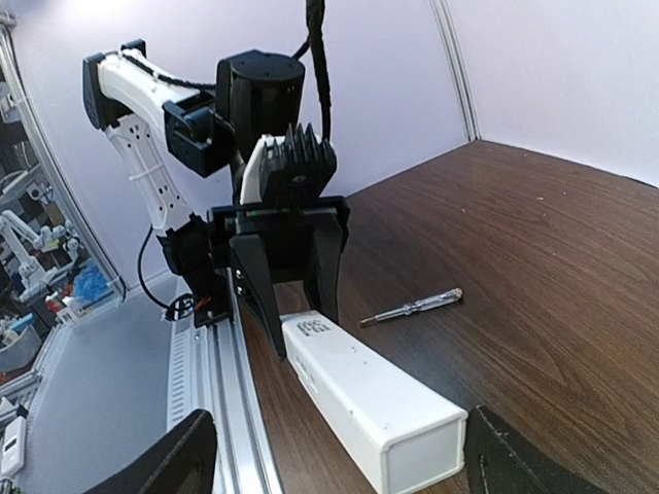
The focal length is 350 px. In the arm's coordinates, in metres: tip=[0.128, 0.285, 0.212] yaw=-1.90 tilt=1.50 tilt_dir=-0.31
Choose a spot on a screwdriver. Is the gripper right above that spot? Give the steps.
Screwdriver: pixel (451, 295)
Where the gripper would land: (347, 442)
Gap right in the picture ~ 0.080 m
Gap up in the picture ~ 0.270 m
Picture right, in the arm's axes = (cos(yaw), sin(yaw)) = (cos(-1.90), sin(-1.90)) = (-0.323, -0.946)
Picture up, in the arm's axes = (-sin(yaw), cos(yaw)) = (0.946, -0.323)
Move = gap right * picture right + gap up * picture up = 0.080 * (-0.323, -0.946) + 0.270 * (0.946, -0.323) = (0.230, -0.163) m
Target = tip + move = (0.128, 0.285) + (0.230, -0.163) = (0.358, 0.122) m
Distance to move = sqrt(0.230**2 + (-0.163)**2) = 0.282 m
Lined up (within 0.02 m)? 0.282 >= 0.02, so no
